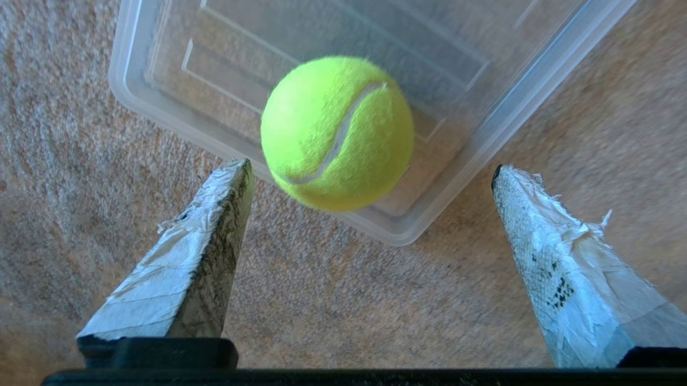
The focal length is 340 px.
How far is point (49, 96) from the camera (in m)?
0.195
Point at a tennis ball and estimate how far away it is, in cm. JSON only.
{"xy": [337, 119], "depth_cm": 11.9}
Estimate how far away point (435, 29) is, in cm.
15.4
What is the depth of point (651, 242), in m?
0.196
